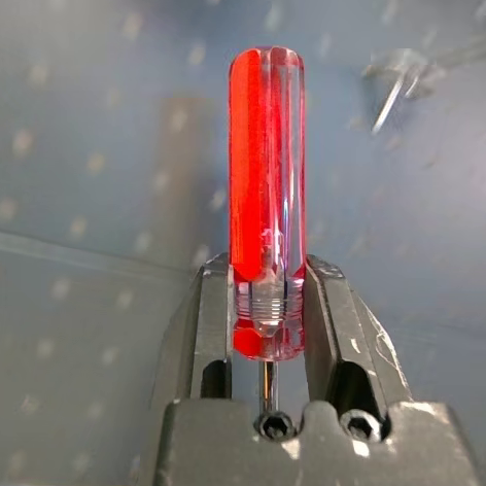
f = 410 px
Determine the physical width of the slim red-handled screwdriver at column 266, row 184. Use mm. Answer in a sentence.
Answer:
The real-world width of the slim red-handled screwdriver at column 266, row 184 is close to 22 mm.
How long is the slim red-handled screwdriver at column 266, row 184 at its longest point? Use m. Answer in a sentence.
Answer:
End to end, the slim red-handled screwdriver at column 266, row 184 spans about 0.087 m.
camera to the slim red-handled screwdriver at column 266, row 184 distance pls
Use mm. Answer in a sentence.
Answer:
The estimated depth of the slim red-handled screwdriver at column 266, row 184 from the camera is 112 mm.
